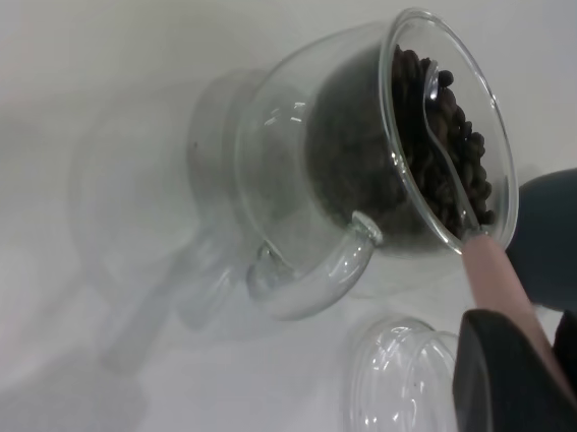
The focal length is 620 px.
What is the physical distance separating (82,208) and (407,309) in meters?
0.179

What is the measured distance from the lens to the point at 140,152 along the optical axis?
22.3cm

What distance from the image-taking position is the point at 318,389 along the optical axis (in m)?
0.257

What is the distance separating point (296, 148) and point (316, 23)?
0.316ft

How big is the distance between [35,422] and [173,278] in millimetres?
65

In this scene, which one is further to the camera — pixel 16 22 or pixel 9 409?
pixel 16 22

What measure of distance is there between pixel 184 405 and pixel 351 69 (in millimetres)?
130

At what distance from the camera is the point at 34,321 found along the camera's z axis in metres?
0.180

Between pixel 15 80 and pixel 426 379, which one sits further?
pixel 426 379

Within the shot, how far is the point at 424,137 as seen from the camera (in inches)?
8.59

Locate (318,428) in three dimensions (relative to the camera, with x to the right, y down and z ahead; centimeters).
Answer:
(1.2, 8.5, 25.1)

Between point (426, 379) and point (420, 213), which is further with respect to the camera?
point (426, 379)

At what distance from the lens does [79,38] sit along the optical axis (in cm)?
21.6

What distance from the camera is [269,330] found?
24.6 cm

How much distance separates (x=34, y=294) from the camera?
7.18 inches

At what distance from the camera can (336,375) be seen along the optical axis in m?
0.267

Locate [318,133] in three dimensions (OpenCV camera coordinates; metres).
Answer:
(0.011, -0.031, 0.236)

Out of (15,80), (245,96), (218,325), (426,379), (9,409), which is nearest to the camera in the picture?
(9,409)

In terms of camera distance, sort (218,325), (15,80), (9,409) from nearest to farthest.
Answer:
1. (9,409)
2. (15,80)
3. (218,325)

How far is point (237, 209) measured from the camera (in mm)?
250

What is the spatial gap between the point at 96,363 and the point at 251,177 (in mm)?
101

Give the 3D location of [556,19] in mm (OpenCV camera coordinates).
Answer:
(278, -205, 654)

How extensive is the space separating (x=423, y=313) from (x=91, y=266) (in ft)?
0.621
